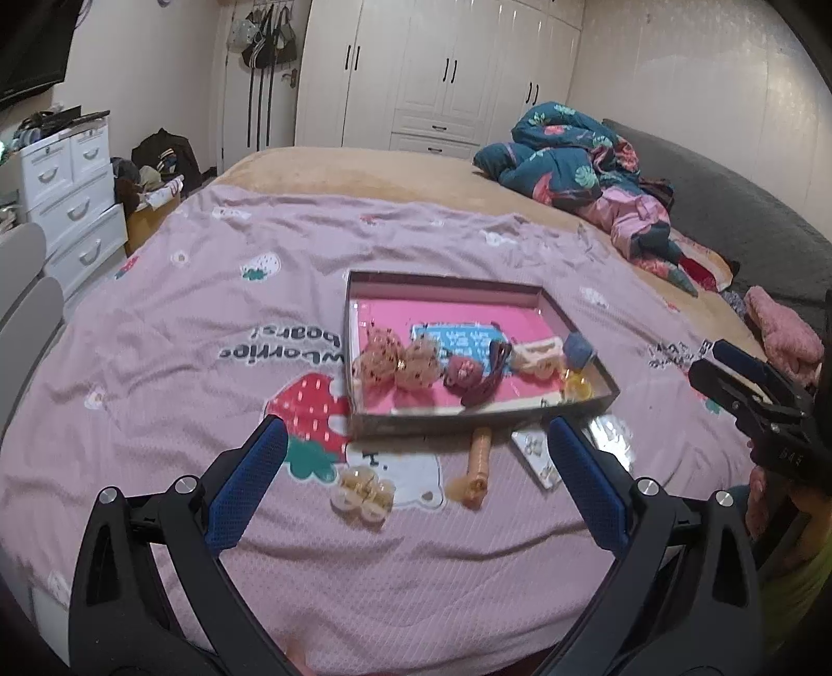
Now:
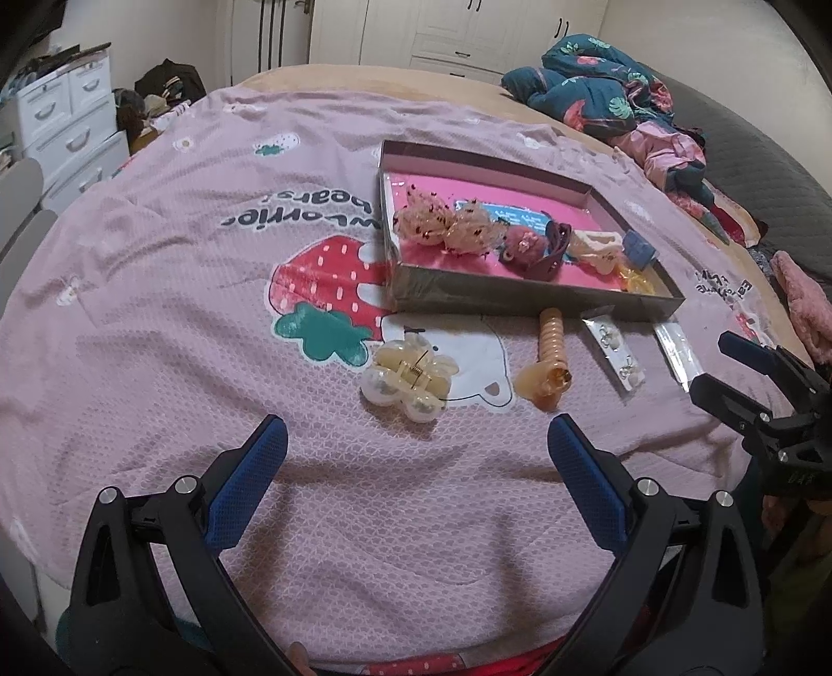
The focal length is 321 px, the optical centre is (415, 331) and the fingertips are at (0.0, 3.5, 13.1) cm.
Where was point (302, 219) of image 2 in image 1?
[284, 356]
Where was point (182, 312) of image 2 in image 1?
[199, 436]
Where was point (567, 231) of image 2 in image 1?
[507, 349]
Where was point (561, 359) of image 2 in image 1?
[482, 472]
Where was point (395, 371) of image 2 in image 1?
[353, 489]
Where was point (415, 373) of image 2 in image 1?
[365, 491]
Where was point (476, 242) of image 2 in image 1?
[417, 382]
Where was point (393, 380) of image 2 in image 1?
[351, 496]
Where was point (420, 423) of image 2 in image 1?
[372, 522]
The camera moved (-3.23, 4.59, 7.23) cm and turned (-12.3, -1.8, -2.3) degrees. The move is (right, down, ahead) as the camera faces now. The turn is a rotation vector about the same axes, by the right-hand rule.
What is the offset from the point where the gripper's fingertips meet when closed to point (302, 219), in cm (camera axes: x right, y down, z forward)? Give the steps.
Match in image 1: (284, 356)
Lens distortion: too large to triangulate
Estimated depth ≈ 24.3 cm
Right of the camera ≈ -9.3 cm
Down from the camera ≈ -9.3 cm
Offset = (right, down, depth) - fingertips = (-9.3, -9.3, 24.3) - (0.0, 3.5, 13.1) = (-9.3, -12.8, 11.2) cm
Is that point where the fingertips would close? no
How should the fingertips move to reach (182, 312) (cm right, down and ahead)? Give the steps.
Match in image 1: (199, 436)
Lens distortion: too large to triangulate
Estimated depth ≈ 16.4 cm
Right of the camera ≈ -14.8 cm
Down from the camera ≈ -1.2 cm
Offset = (right, down, depth) - fingertips = (-14.8, -1.2, 16.4) - (0.0, 3.5, 13.1) = (-14.8, -4.7, 3.3) cm
Is that point where the fingertips would close? no
